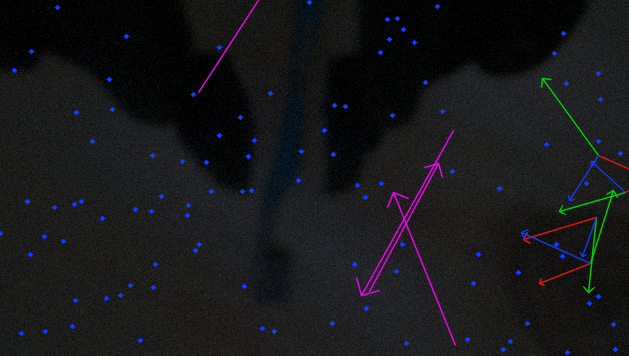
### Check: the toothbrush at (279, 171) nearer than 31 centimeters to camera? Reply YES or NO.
YES

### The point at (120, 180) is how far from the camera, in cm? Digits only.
16.3

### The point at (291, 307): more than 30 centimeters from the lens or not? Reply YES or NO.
NO

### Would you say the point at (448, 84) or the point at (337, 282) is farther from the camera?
point at (337, 282)

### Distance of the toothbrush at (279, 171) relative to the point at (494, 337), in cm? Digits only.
14.6

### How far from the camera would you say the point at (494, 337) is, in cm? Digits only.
17.2

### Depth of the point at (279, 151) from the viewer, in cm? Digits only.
14.5

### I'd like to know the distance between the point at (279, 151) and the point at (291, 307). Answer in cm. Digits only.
8.7

